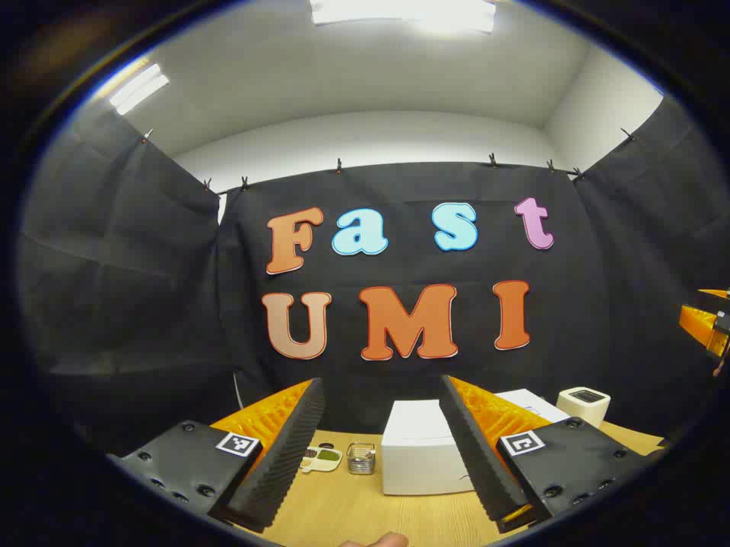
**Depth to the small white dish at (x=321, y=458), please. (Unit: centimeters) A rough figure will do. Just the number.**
57

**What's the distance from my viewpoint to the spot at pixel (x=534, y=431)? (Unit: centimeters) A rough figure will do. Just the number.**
6

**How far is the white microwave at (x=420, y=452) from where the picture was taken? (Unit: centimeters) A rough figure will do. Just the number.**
35

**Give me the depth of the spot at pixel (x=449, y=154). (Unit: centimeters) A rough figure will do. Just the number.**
166

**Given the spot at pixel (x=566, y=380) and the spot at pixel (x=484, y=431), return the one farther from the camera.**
spot at pixel (x=566, y=380)

